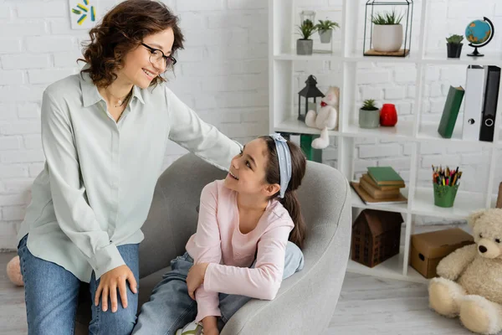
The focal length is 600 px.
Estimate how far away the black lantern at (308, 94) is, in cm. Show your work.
Opposite edges: (310, 74), (302, 121)
Actual span ≈ 20.4 cm
Span in the image = √((310 - 302)² + (121 - 74)²) = 48 px
Distance from the camera = focal length × actual span / span in the image = 600 × 20.4 / 48 = 255.0 cm
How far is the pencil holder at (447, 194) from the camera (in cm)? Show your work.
Opposite edges: (433, 186), (458, 186)
Actual span ≈ 10.5 cm
Span in the image = 458 - 433 = 25 px
Distance from the camera = focal length × actual span / span in the image = 600 × 10.5 / 25 = 252.0 cm
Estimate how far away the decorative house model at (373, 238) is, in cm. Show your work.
Opposite edges: (371, 209), (371, 267)
Actual span ≈ 25.4 cm
Span in the image = 267 - 209 = 58 px
Distance from the camera = focal length × actual span / span in the image = 600 × 25.4 / 58 = 262.8 cm
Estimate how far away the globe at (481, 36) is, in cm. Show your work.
Opposite edges: (483, 17), (483, 56)
Actual span ≈ 14.8 cm
Span in the image = 56 - 17 = 39 px
Distance from the camera = focal length × actual span / span in the image = 600 × 14.8 / 39 = 227.7 cm
